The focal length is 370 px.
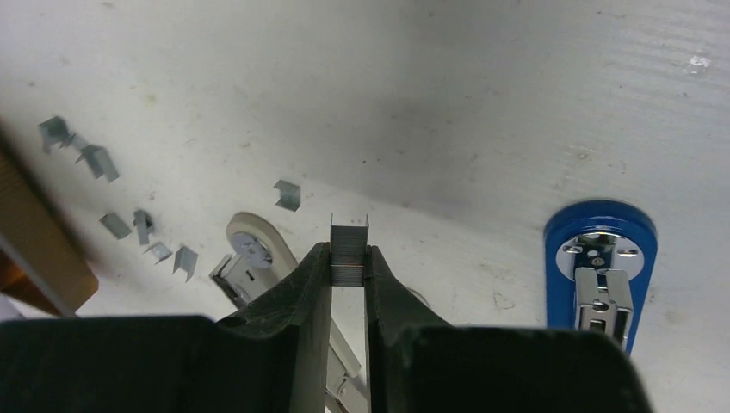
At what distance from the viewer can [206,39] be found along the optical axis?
15.4 cm

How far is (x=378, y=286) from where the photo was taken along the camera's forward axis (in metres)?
0.097

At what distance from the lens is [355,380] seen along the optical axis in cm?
28.7

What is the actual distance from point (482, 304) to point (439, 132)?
98 mm

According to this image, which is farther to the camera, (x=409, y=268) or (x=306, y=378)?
(x=409, y=268)

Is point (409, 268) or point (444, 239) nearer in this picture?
point (444, 239)

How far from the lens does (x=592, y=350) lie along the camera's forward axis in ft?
0.105

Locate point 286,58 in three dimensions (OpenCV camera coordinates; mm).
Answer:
(-30, -60, 147)

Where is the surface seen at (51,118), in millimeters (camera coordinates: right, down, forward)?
(-195, -58, 230)

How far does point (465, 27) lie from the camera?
0.385 ft

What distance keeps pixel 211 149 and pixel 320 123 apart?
0.071 meters

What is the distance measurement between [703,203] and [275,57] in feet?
0.532

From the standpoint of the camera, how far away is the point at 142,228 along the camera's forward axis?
261 mm

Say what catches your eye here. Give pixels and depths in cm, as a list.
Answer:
- table (104,163): 23.4 cm
- opened blue stapler (600,258): 13.9 cm

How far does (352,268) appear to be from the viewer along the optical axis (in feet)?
0.458

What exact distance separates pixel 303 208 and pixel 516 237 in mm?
105

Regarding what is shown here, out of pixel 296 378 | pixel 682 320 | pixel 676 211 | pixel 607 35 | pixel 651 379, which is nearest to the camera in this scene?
pixel 296 378

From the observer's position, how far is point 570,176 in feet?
0.441
